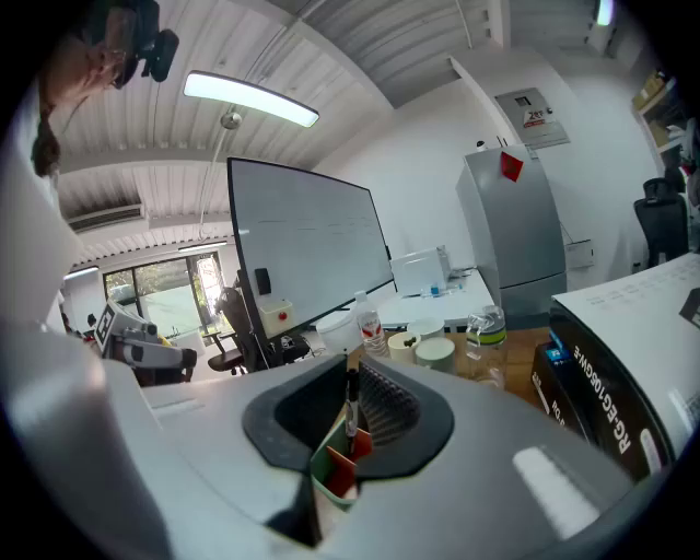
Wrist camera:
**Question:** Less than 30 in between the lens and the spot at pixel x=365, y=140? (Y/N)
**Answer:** N

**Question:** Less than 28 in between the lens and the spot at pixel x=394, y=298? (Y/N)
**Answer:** N

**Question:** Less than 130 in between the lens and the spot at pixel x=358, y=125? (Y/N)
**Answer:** Y

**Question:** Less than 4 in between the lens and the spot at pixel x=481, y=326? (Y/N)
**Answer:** N

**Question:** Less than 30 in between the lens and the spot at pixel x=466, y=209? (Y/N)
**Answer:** N

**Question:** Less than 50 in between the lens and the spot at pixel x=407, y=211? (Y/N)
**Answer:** N

